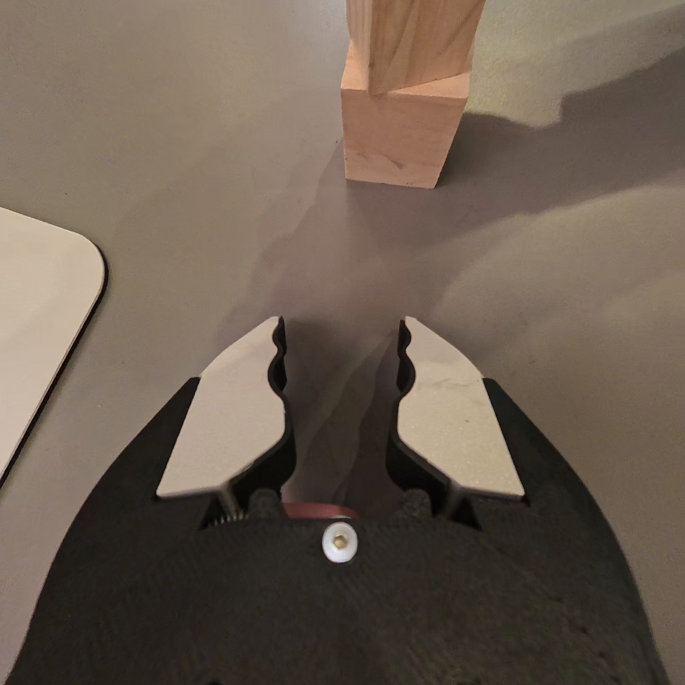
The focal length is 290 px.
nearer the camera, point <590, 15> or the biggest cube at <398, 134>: the biggest cube at <398, 134>
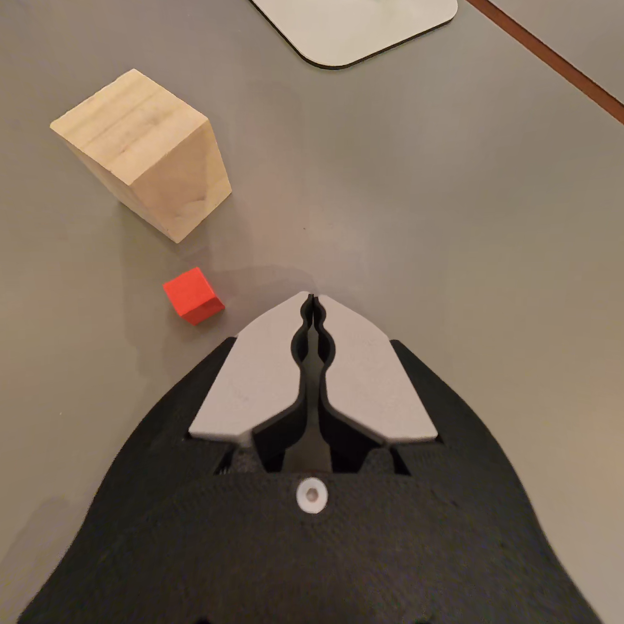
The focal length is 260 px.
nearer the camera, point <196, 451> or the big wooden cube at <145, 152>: point <196, 451>
